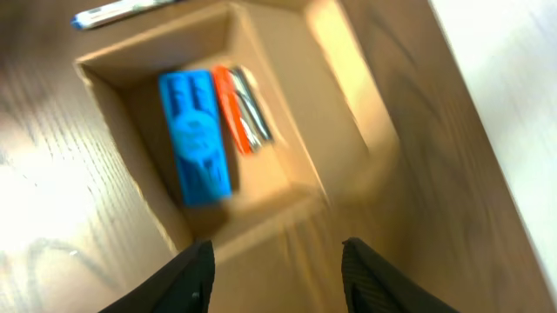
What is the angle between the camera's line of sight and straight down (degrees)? 13
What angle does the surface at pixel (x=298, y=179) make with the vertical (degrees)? 1
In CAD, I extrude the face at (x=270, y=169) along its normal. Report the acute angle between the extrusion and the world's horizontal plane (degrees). 87
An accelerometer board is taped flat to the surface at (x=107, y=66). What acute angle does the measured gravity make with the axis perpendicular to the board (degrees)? 90
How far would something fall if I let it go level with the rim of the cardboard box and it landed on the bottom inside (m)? 0.095
